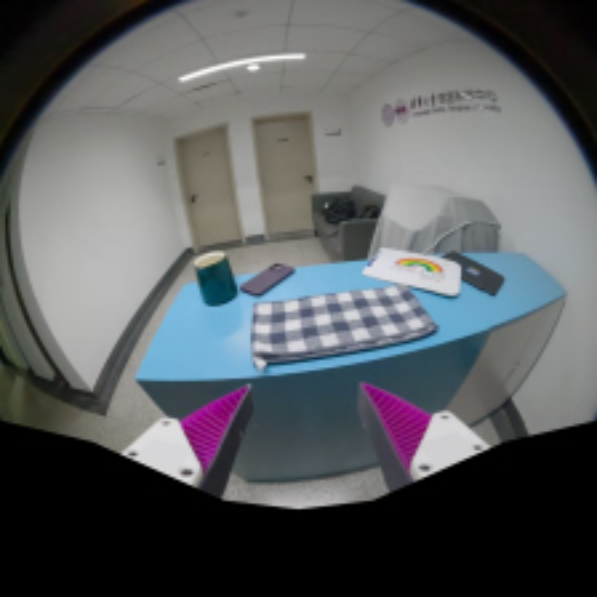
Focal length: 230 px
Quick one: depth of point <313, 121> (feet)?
About 9.7 ft
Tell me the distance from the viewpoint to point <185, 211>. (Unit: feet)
About 11.3 ft
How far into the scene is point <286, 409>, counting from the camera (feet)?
About 1.5 ft
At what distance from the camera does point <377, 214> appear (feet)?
About 7.9 ft
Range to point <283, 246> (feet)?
About 11.8 ft
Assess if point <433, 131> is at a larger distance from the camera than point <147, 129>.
Nope
